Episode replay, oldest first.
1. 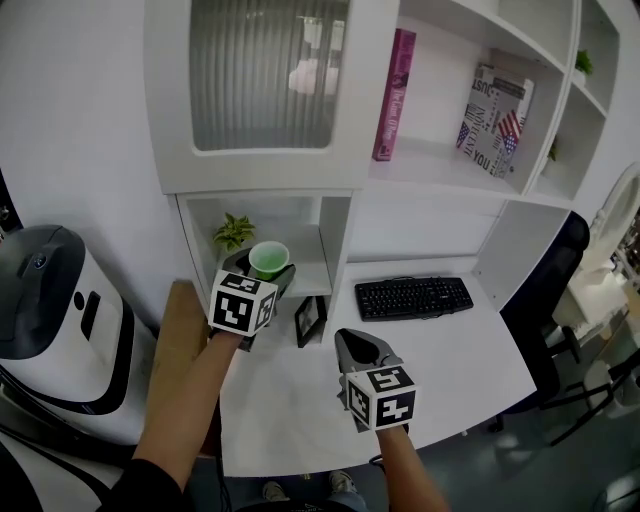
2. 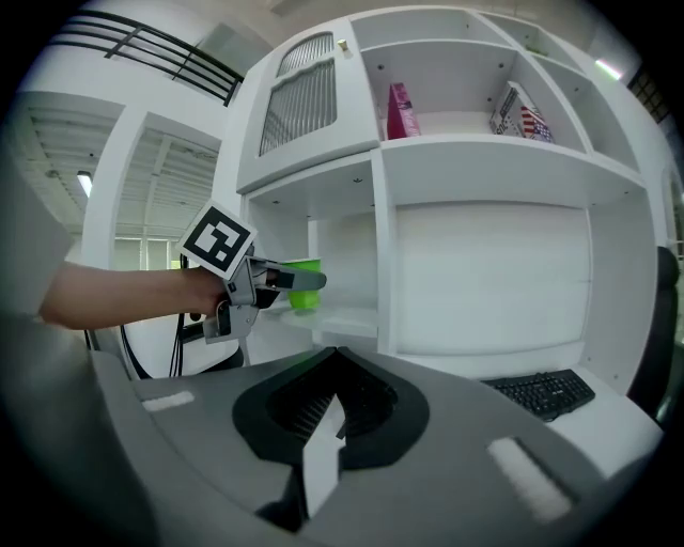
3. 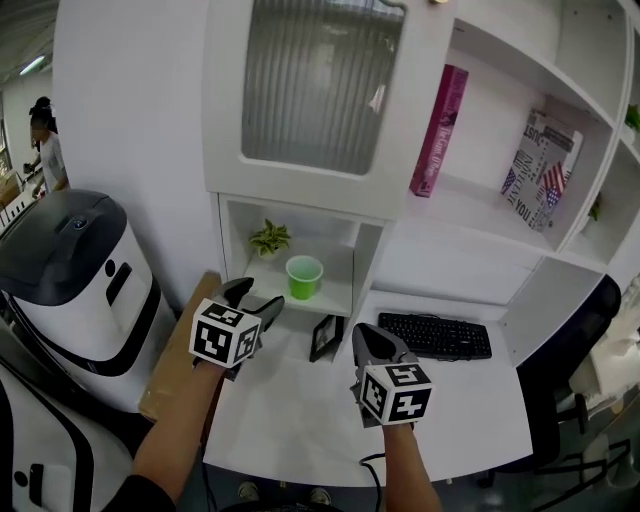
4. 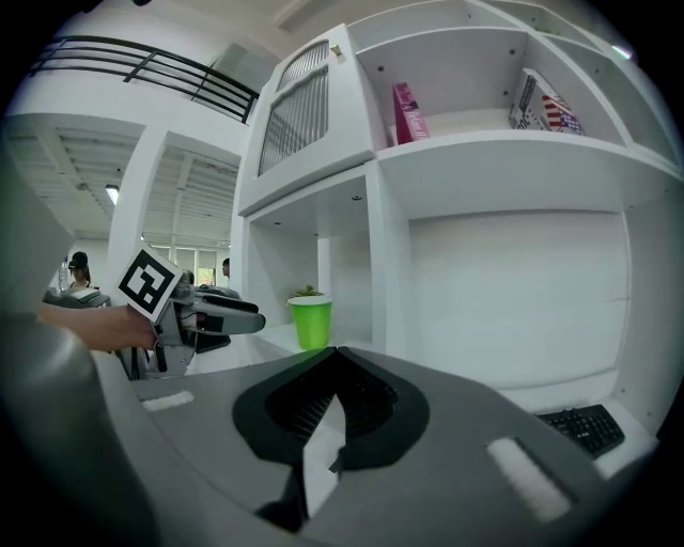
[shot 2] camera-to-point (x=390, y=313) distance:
0.197 metres
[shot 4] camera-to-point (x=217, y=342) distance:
0.576 metres
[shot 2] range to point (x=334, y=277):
0.549 metres
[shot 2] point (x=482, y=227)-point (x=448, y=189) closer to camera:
Point (x=448, y=189)
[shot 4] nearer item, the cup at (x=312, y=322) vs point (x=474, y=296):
The cup at (x=312, y=322)
